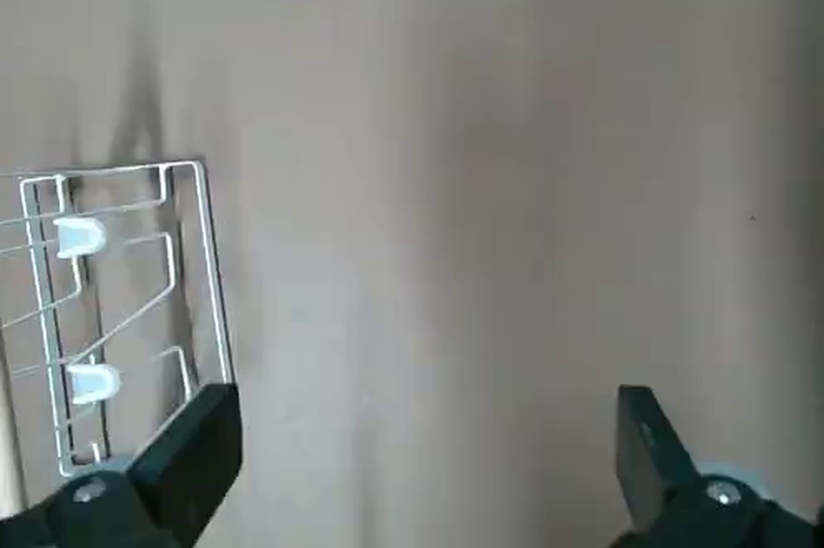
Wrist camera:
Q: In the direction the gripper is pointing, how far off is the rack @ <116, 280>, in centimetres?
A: 32.9 centimetres
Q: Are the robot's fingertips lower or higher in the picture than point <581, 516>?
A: higher
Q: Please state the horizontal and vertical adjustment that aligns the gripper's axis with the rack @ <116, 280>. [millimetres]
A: 269 millimetres to the left, 64 millimetres down
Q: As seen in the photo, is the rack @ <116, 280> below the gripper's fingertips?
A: no
